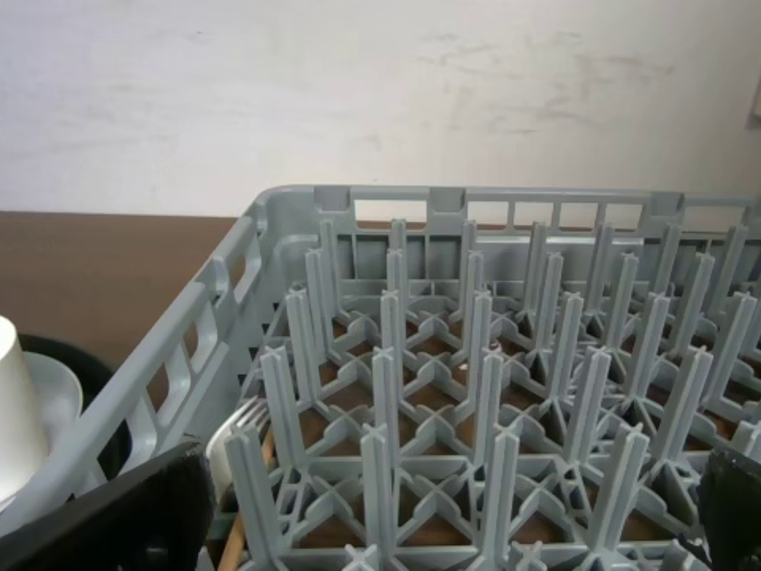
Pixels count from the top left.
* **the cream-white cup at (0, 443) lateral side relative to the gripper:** left
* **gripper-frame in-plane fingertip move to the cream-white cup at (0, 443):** left by 224 millimetres, down by 104 millimetres
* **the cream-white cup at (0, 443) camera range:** 251 millimetres
